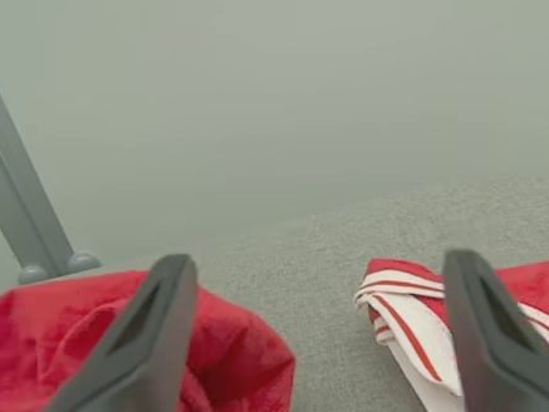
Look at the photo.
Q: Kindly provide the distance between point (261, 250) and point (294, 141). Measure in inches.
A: About 12.8 inches.
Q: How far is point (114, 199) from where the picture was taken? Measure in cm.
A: About 77.5 centimetres.
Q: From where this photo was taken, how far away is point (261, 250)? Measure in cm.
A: About 44.6 centimetres.
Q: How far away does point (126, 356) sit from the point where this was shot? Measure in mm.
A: About 85 millimetres.
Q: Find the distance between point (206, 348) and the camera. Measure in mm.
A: About 235 millimetres.
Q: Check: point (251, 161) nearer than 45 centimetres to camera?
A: Nope.
